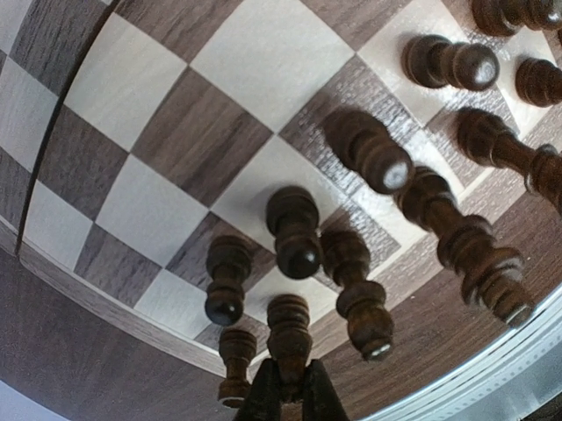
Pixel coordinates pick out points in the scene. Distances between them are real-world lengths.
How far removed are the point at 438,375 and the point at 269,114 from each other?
9.92 inches

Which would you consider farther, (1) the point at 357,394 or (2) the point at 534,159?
(1) the point at 357,394

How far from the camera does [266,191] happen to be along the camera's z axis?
86 millimetres

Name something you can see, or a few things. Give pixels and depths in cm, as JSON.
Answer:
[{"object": "board", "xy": [158, 132], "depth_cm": 7.4}]

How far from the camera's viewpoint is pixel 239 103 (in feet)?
0.237

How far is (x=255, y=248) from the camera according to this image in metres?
0.096

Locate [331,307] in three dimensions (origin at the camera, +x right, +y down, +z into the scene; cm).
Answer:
(1.7, 3.5, 11.4)

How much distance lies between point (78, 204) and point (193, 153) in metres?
0.046

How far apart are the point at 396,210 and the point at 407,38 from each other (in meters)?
0.053

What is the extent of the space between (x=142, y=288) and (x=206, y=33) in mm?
90

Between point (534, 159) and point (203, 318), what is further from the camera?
point (203, 318)

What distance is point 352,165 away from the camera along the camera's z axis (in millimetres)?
74

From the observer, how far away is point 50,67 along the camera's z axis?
59 millimetres

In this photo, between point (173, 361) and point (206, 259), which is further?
point (173, 361)

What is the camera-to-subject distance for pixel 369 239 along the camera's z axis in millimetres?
97

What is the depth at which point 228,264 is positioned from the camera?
86 mm

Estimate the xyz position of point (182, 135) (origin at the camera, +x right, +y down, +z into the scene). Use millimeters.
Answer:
(-29, -23, 75)

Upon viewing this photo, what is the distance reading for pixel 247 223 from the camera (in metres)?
0.091
